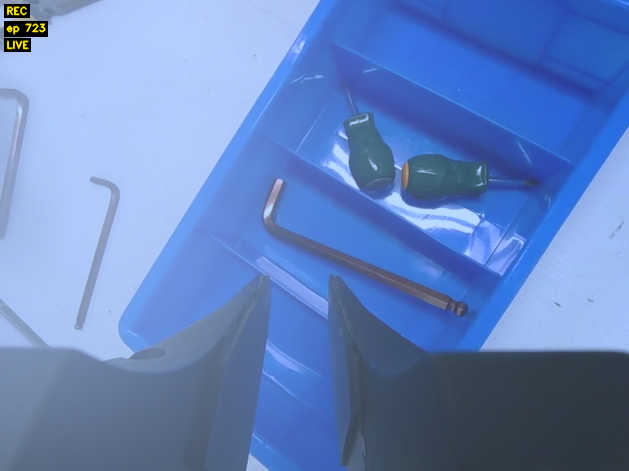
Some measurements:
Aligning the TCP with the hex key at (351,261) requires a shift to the right.
